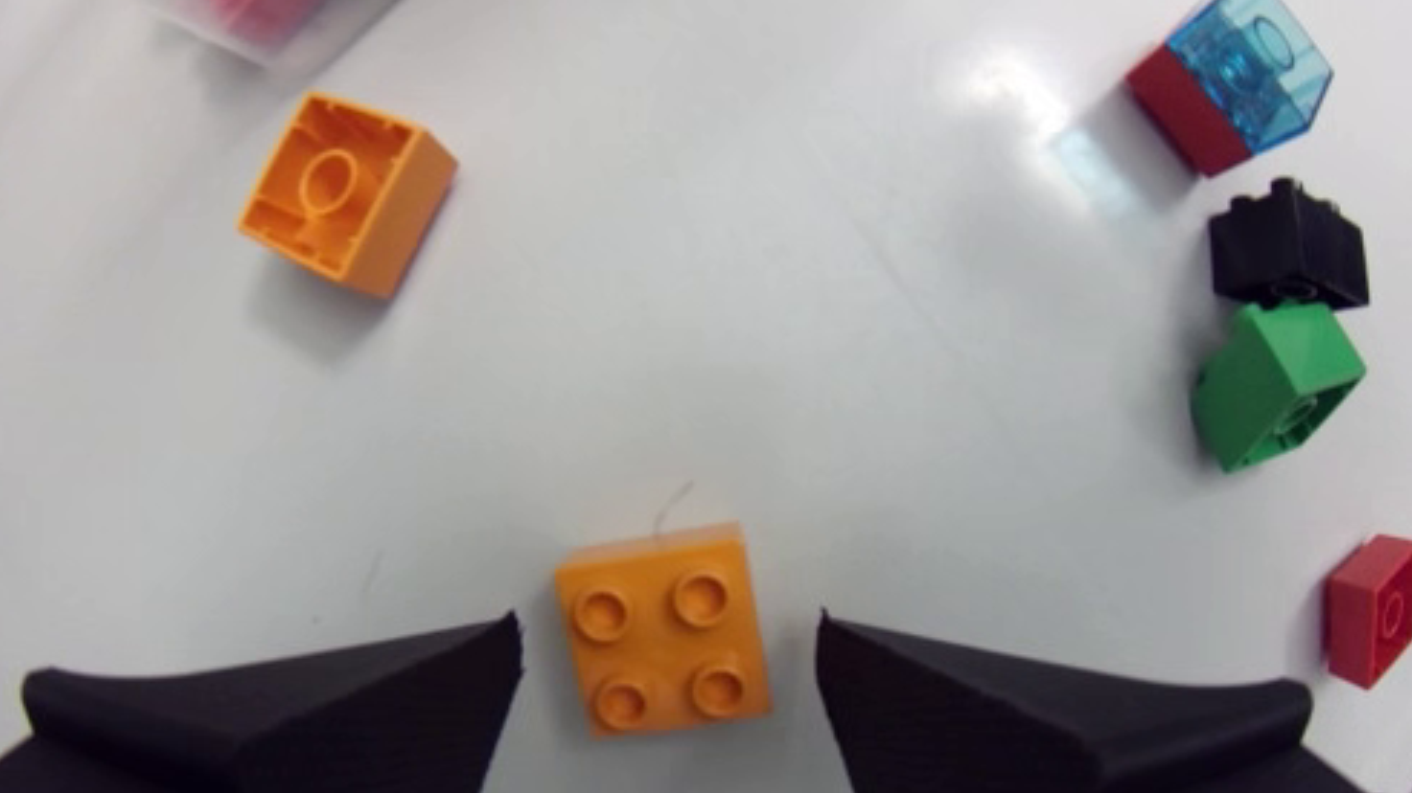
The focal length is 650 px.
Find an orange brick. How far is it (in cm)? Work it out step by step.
Position in the image: (657, 601)
Edge pixels: (573, 649), (754, 617)
Size in the image = sqrt((754 - 573)**2 + (649 - 617)**2) = 184 px
Real size ~ 3.0 cm
Depth = focal length * real size / size in the image = 650 * 3.0 / 184 = 10.6 cm
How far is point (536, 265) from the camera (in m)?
0.121
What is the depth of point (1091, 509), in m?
0.115
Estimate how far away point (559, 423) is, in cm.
12.2
